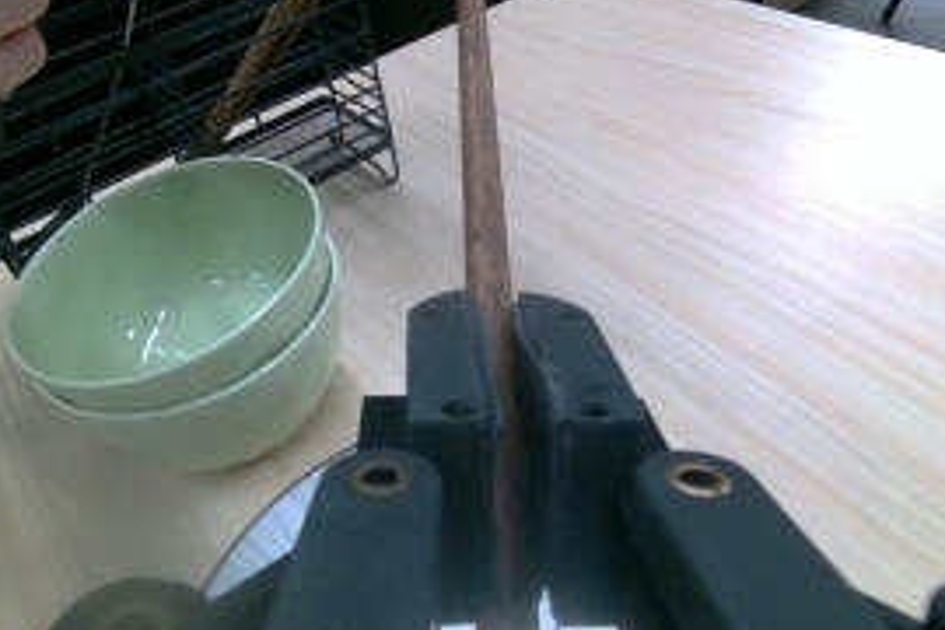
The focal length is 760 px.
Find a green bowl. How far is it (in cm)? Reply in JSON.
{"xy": [173, 285], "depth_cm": 33.7}
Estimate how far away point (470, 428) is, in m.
0.076
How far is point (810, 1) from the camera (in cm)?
193.7
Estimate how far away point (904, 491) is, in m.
0.255
